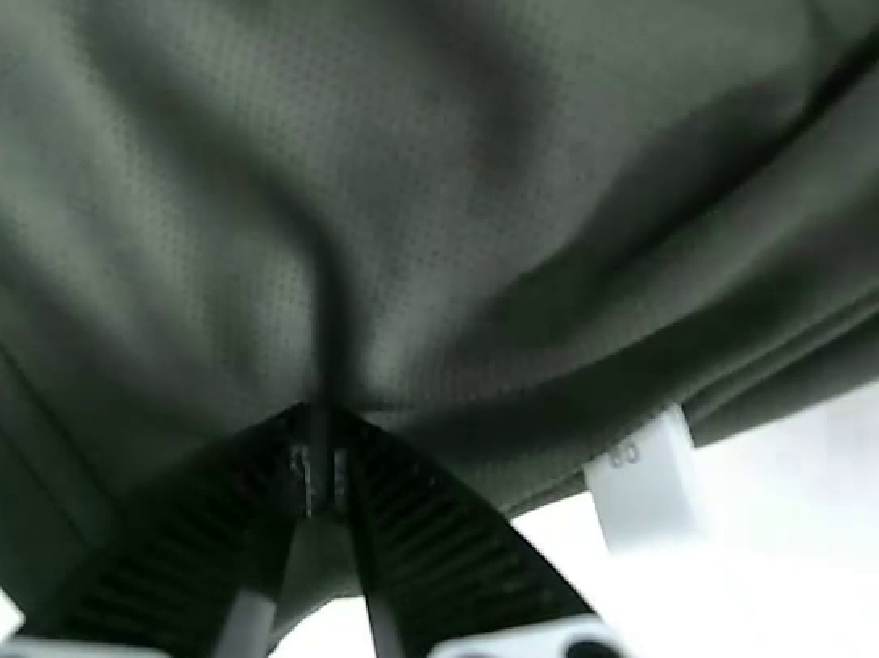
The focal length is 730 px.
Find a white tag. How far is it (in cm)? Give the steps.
Pixel: (618, 483)
Opposite edges: (635, 433), (651, 545)
Span in the image = √((651 − 635)² + (545 − 433)²) = 113 px
Real span ≈ 1.9 cm
Depth = focal length × real span ÷ span in the image = 730 × 1.9 ÷ 113 = 12.3 cm
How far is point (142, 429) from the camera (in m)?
0.135
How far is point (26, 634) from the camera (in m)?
0.078
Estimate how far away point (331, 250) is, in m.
0.118
